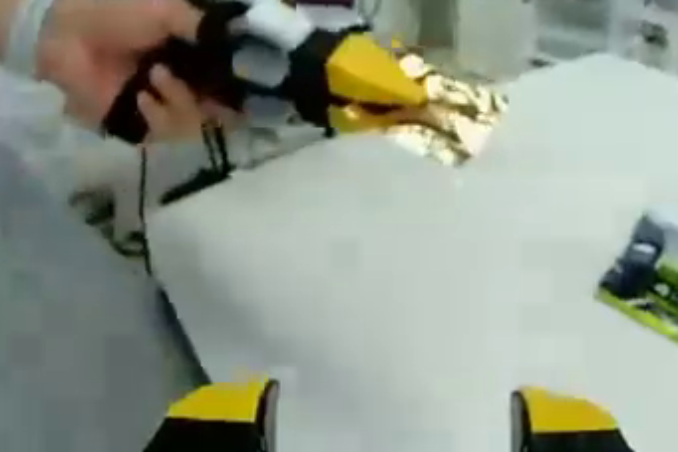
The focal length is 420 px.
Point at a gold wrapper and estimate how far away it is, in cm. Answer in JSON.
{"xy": [450, 126], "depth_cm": 20.0}
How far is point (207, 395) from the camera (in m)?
0.092
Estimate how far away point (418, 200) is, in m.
0.450
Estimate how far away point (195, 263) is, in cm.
37.0
